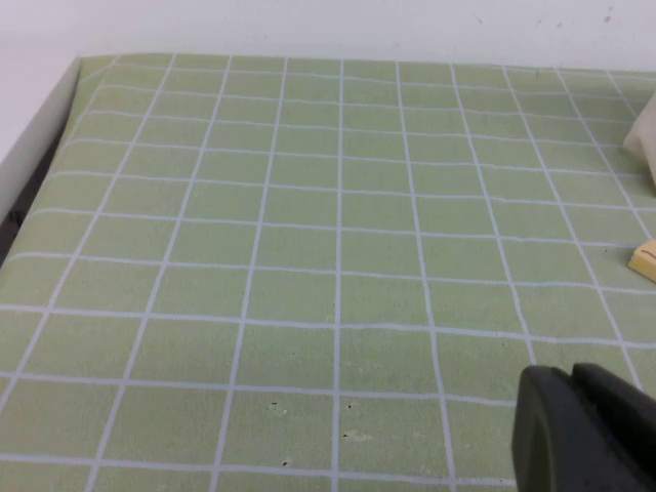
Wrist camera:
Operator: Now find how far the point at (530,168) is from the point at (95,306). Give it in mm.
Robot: Somewhere around 308 millimeters.
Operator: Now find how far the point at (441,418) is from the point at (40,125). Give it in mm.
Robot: Somewhere around 366 millimeters.
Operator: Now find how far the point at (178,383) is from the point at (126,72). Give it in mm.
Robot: Somewhere around 340 millimeters.
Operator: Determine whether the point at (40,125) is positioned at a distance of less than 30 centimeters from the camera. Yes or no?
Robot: No.
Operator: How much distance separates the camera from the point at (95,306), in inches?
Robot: It's roughly 12.7 inches from the lens.
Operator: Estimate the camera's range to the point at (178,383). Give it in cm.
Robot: Somewhere near 28.9 centimeters.
